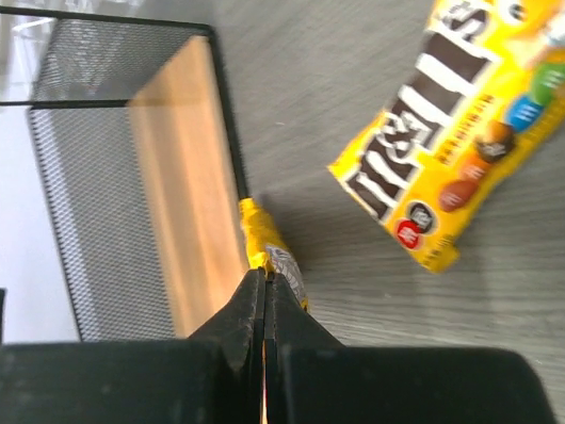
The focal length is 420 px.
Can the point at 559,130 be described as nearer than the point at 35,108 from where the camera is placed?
Yes

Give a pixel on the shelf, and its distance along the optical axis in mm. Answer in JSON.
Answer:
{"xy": [178, 185], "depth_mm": 325}

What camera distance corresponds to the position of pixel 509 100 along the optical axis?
0.12 meters

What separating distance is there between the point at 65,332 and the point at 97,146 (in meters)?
0.45

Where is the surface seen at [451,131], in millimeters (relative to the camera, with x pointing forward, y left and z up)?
(132, -53, 25)

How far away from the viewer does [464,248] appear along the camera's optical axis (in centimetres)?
16.2

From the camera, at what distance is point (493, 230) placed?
0.498 ft

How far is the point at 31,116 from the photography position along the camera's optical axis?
1.125ft

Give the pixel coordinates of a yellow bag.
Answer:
[276,247]

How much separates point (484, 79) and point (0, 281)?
853 millimetres

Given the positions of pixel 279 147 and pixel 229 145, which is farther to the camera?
pixel 229 145

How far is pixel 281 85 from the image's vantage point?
231 mm

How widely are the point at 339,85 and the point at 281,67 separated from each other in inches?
1.75

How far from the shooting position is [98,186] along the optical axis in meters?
0.57

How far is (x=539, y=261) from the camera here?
14.1cm

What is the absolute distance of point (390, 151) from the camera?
0.498ft

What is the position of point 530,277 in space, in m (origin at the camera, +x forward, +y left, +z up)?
(0.144, -0.086, -0.023)

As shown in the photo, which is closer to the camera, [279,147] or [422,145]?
[422,145]

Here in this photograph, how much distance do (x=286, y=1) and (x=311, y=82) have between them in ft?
0.15
